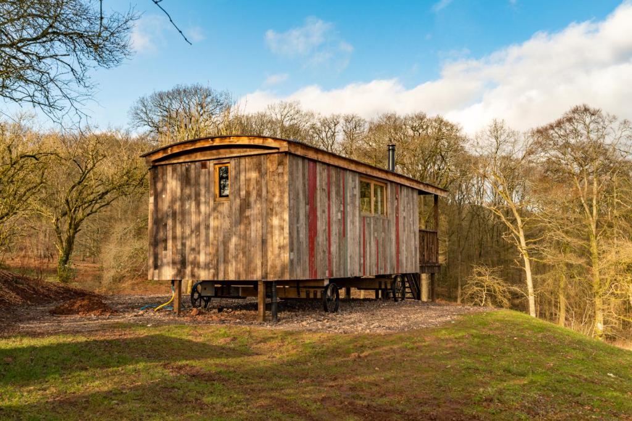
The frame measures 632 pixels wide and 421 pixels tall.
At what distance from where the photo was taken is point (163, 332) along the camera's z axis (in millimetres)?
9297

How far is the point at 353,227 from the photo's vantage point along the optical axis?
13.5 m

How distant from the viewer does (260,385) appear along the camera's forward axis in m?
6.81

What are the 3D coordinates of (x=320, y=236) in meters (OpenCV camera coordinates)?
(0.09, 0.61, 12.00)

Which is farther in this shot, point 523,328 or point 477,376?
point 523,328

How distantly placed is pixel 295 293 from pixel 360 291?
1449cm

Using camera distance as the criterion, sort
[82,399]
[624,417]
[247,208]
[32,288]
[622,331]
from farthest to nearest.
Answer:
[622,331] → [32,288] → [247,208] → [624,417] → [82,399]

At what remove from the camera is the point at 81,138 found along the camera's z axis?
19.7 m

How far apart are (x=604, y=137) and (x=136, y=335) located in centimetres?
2126

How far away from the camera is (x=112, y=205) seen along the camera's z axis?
82.5ft

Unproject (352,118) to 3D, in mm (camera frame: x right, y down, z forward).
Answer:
(2180, -5591, 31047)

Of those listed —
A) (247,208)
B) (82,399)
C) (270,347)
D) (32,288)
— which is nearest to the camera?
(82,399)

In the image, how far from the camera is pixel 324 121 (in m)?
31.0

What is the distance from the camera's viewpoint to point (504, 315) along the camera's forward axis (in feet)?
45.9

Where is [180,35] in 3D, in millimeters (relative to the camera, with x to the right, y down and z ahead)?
(-1046, -1353, 3969)

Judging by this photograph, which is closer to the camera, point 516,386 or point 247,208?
point 516,386

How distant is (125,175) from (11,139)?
5.19 m

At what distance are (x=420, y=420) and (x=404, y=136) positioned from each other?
2165cm

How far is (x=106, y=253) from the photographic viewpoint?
71.1 feet

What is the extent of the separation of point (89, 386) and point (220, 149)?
6527 millimetres

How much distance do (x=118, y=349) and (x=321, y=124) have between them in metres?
24.4

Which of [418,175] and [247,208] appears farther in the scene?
[418,175]

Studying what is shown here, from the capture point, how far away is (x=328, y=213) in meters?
12.4
